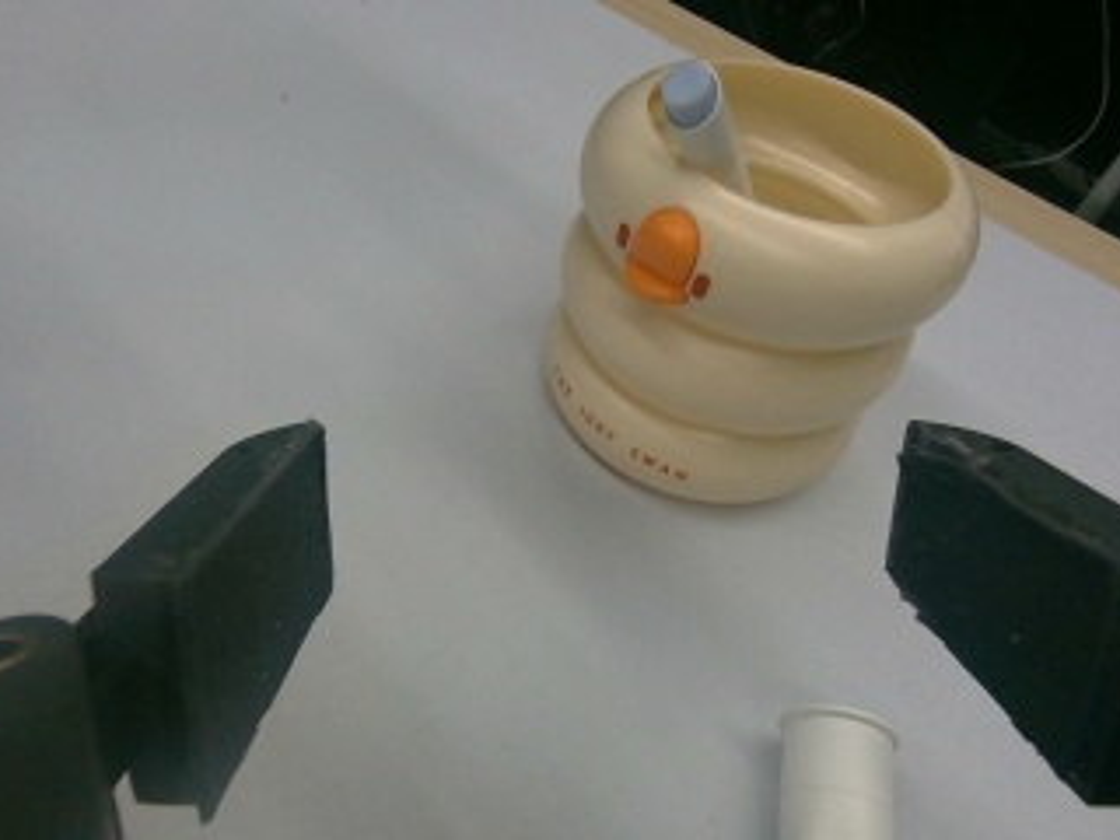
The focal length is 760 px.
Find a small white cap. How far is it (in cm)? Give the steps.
Pixel: (838, 771)
Edges: (782, 771), (894, 771)
Span in the image = 894 − 782 = 112 px
Real span ≈ 2.3 cm
Depth = focal length × real span / span in the image = 760 × 2.3 / 112 = 15.6 cm
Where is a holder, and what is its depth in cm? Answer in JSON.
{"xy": [754, 278], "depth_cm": 16.3}
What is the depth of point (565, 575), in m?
0.211
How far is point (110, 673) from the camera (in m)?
0.065
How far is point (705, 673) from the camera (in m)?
0.198
